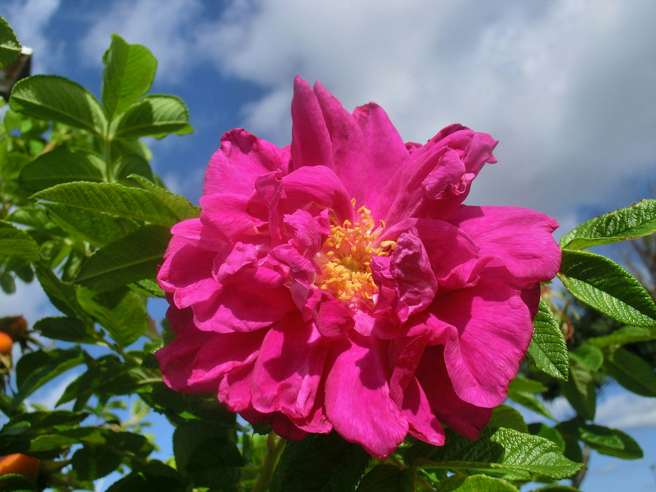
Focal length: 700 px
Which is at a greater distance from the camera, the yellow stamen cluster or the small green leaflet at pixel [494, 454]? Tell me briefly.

It's the yellow stamen cluster.

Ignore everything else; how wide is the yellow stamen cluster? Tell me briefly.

I'd say 17 mm.

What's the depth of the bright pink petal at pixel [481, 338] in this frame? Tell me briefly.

143 mm.

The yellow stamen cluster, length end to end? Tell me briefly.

25 mm, roughly.

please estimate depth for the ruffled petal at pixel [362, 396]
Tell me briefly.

I'd say 142 mm.

